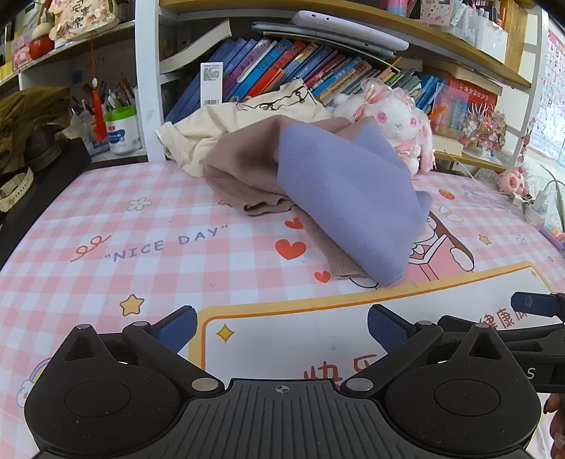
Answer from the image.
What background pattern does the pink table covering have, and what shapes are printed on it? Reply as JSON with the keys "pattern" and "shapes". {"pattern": "checked", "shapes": ["hearts", "stars"]}
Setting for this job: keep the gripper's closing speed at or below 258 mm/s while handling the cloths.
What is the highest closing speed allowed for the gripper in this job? The gripper may close at no more than 258 mm/s.
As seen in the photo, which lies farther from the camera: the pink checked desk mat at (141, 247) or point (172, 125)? point (172, 125)
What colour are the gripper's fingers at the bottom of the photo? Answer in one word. Black
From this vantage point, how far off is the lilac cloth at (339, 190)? 25.6 cm
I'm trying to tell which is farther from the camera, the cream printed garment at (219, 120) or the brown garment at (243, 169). the cream printed garment
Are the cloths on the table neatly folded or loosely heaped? Loosely heaped
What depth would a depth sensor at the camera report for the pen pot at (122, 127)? 45.4 cm
